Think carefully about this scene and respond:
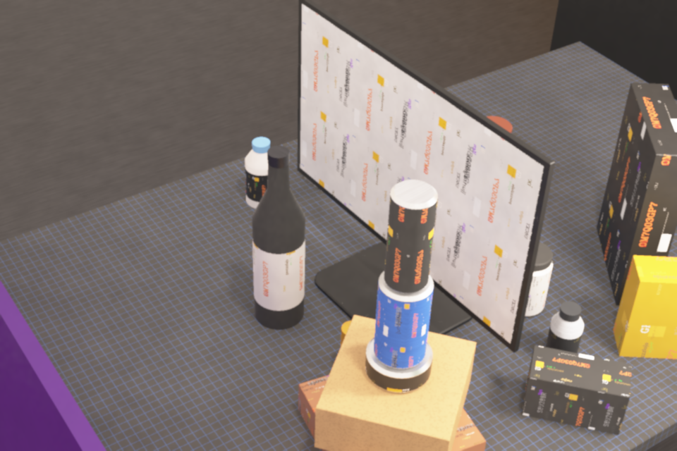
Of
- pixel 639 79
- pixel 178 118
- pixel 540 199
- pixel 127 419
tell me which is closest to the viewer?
pixel 540 199

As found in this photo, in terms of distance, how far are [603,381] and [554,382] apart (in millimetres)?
66

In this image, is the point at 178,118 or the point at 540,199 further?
the point at 178,118

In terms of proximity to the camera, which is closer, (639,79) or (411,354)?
(411,354)

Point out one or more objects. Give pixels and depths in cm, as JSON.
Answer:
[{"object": "bottle", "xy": [278, 249], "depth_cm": 150.5}, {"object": "monitor", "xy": [433, 141], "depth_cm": 142.4}]

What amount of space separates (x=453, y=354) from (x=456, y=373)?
1.34 inches

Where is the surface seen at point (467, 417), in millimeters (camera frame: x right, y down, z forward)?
(172, 255, 1414)

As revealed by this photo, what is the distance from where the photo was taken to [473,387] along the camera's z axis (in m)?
1.526

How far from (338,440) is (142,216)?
0.638 metres

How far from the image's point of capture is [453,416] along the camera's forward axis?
131.5 centimetres

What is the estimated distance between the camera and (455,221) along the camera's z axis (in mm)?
1450

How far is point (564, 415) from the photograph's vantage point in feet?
4.817

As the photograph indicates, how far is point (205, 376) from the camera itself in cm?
152.6

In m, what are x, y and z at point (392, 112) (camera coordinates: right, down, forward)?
(0.075, -0.157, 1.476)

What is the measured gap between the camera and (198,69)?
3.482 metres

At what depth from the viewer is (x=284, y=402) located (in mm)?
1494

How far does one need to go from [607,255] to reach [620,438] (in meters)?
0.371

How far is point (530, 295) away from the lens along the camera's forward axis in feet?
5.281
